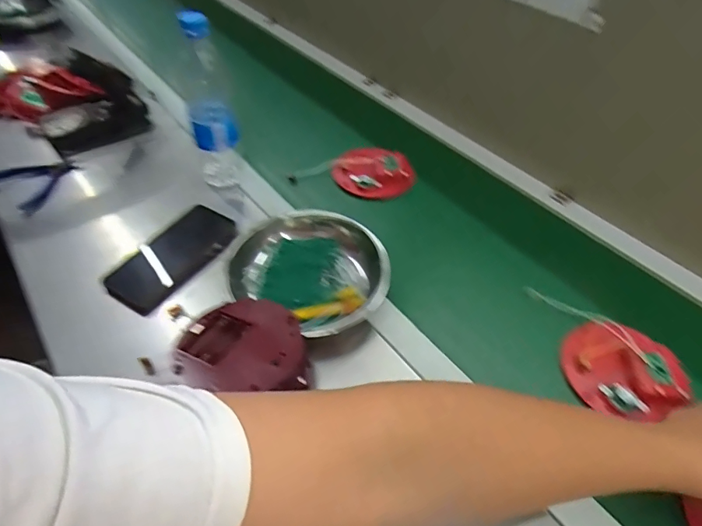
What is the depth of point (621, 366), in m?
0.45
